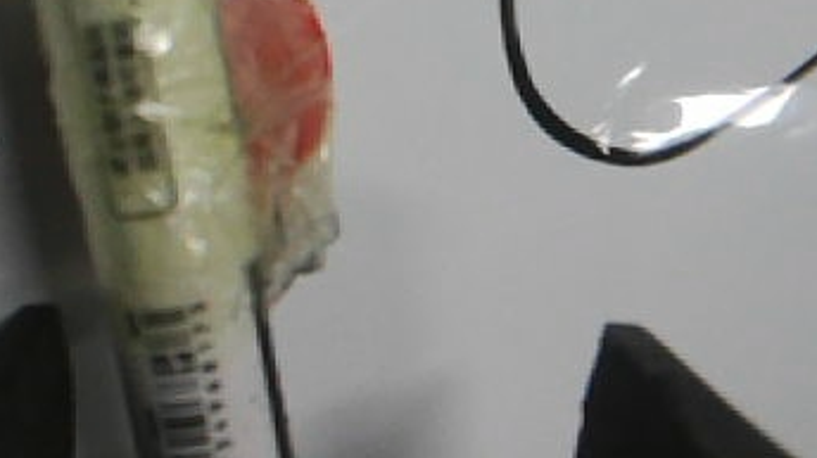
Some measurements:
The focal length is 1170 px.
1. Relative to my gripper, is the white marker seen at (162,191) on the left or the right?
left
